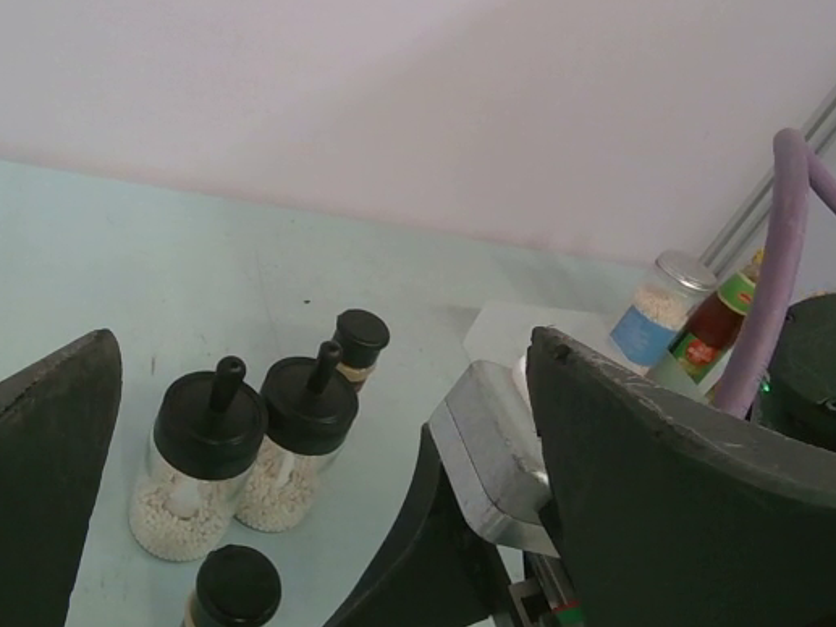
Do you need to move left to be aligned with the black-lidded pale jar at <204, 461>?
yep

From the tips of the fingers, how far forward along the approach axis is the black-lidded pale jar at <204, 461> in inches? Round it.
3

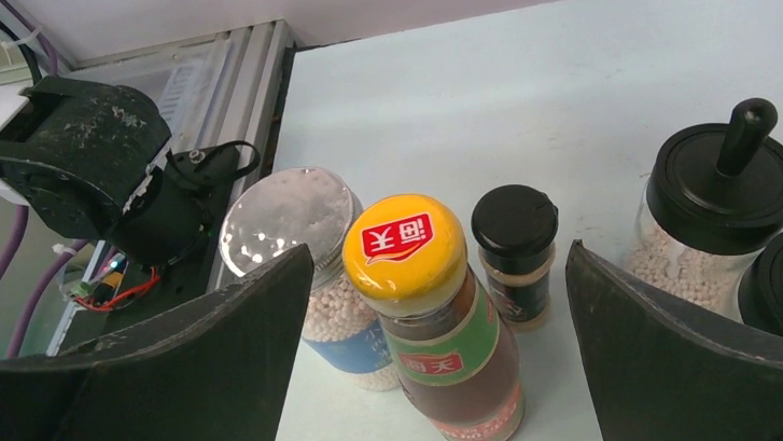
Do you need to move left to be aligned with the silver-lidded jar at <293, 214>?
yep

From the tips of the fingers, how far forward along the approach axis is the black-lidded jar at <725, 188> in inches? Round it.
2

